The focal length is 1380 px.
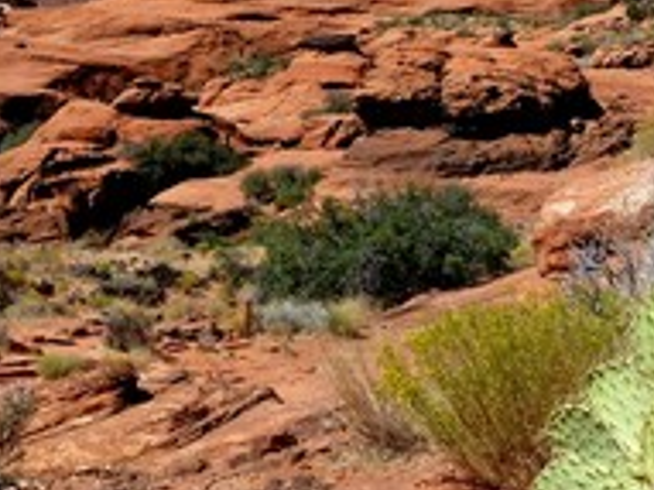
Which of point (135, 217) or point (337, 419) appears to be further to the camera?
point (135, 217)

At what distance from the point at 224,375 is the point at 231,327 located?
4138 millimetres

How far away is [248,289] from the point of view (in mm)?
19236

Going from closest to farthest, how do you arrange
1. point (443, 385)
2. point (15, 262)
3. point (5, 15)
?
point (443, 385) < point (15, 262) < point (5, 15)

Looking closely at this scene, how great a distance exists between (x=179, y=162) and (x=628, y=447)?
25725 millimetres

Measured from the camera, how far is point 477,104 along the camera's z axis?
28674 millimetres

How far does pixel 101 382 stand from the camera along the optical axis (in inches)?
377

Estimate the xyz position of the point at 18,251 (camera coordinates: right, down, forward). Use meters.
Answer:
(-5.45, 0.12, 25.22)

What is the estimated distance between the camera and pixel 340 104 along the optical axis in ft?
107

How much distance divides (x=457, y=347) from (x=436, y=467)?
57 cm

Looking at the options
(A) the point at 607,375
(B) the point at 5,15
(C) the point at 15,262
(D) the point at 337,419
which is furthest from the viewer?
(B) the point at 5,15

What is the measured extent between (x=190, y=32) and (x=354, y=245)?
28.1 meters

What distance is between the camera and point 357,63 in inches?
1430

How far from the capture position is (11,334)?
15.4 meters

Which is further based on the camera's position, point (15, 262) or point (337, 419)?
point (15, 262)

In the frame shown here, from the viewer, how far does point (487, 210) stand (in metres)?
21.9

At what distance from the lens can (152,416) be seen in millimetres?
8757

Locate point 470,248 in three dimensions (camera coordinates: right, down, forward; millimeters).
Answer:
(1770, 41, 16879)

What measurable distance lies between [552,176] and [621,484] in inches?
925

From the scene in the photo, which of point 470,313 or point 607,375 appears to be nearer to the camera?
point 607,375

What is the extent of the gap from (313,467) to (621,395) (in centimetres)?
236

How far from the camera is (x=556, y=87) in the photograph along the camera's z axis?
29.7 meters

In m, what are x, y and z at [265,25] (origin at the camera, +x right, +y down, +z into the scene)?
(-1.99, -7.23, 46.06)
